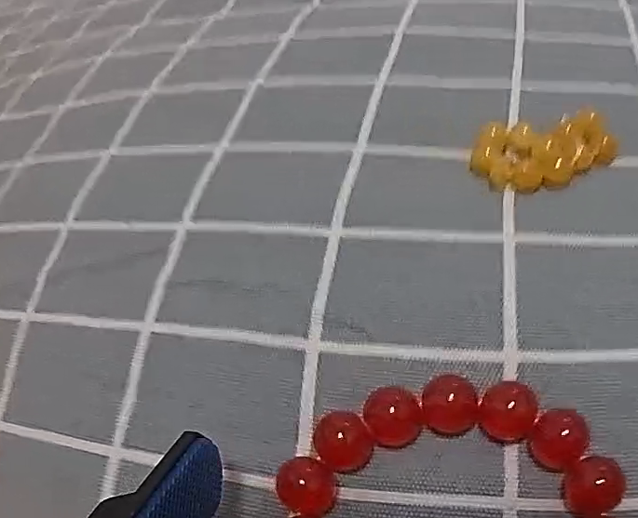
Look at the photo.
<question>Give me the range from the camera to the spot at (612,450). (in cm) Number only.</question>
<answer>11.2</answer>
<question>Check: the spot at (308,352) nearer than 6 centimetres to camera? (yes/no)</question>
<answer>no</answer>
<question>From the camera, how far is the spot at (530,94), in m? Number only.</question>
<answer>0.191</answer>
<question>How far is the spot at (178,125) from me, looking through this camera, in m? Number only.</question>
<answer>0.217</answer>
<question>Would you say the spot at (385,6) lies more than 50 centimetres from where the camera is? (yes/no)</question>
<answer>no</answer>
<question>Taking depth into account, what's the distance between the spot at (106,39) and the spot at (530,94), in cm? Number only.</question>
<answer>22.8</answer>
